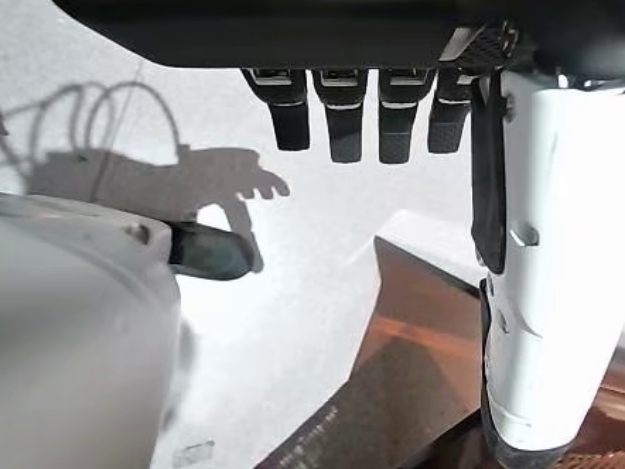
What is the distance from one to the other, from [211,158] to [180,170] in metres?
0.041

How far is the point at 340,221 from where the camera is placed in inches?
26.29

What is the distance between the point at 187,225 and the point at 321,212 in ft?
0.584

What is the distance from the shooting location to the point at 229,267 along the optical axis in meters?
0.620

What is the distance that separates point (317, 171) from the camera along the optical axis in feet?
2.160

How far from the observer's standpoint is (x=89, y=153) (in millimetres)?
594

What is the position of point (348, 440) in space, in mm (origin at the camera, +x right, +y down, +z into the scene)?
(53, 283, 667)

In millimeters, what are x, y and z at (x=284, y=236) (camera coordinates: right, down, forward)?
(-37, 2, 649)

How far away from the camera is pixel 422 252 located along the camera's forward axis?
2.292 feet

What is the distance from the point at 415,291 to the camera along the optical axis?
0.691 m

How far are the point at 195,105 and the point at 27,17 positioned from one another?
8.24 inches

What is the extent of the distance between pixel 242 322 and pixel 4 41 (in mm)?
439

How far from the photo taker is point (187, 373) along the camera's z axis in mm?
620

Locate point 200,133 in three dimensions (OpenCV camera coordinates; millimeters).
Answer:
(-146, -134, 622)

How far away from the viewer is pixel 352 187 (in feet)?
2.205

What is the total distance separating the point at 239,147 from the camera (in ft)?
2.078

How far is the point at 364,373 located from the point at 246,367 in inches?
6.49

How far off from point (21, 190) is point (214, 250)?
0.225 m
